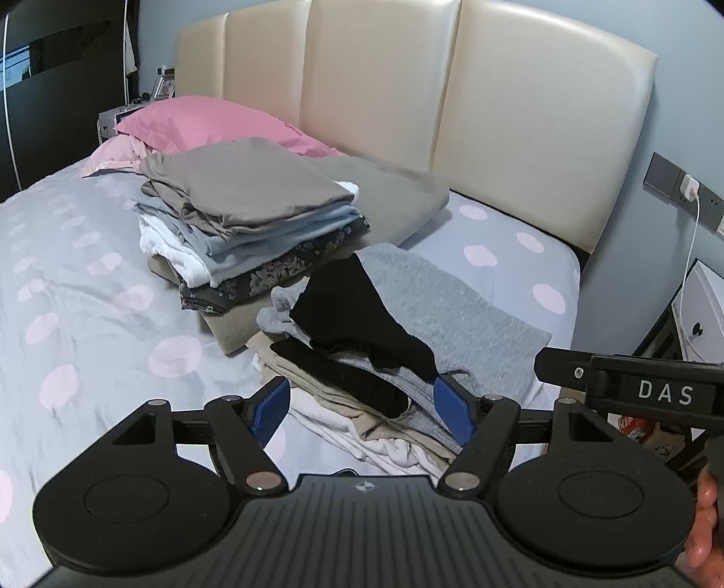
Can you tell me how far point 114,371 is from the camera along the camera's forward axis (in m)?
0.32

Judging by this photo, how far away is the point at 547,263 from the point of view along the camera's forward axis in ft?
2.03

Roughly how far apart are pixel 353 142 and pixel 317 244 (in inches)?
23.86

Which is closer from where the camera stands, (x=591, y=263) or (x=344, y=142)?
(x=591, y=263)

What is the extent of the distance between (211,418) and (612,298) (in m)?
0.99

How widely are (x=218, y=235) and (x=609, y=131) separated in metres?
0.76

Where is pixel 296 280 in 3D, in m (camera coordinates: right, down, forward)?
(-0.088, -0.027, 0.419)

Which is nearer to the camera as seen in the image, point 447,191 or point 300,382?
point 300,382

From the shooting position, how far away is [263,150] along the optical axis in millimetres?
448

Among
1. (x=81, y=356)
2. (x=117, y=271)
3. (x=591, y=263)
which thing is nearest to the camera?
(x=81, y=356)

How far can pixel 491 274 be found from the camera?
1.815 feet

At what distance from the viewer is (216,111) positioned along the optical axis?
735mm

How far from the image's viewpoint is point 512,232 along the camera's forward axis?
0.69 meters

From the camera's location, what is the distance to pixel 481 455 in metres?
0.07

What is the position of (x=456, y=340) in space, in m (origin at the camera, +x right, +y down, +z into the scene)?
(0.086, 0.036, 0.310)

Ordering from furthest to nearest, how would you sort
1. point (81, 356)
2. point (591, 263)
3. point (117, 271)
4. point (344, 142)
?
point (344, 142), point (591, 263), point (117, 271), point (81, 356)

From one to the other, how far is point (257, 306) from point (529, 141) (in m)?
0.67

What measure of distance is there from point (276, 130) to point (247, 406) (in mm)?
852

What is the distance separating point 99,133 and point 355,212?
2.10 metres

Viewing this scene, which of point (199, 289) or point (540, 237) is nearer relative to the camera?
point (199, 289)

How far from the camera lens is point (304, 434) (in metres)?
0.30

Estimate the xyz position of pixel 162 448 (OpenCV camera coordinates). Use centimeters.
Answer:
(-4.8, 3.4, 6.4)

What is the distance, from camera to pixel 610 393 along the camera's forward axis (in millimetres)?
101
